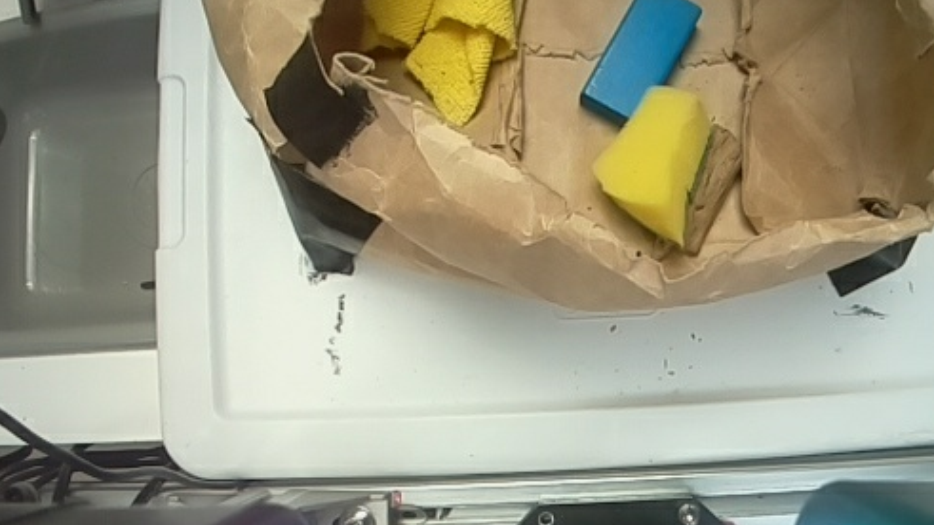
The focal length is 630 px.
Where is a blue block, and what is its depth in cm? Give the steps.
Position in the image: (640, 48)
Opposite edges: (610, 39), (670, 72)
Span in the image = √((670 - 610)² + (72 - 39)²) = 68 px
Physical span ≈ 3.0 cm
Distance from the camera = focal length · physical span / span in the image = 630 · 3.0 / 68 = 27.8 cm
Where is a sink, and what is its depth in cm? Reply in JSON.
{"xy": [54, 198], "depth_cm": 32.7}
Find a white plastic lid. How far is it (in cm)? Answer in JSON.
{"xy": [622, 368], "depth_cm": 27.9}
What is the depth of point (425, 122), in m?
0.162
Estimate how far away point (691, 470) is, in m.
0.277
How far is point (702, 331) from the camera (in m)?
0.279
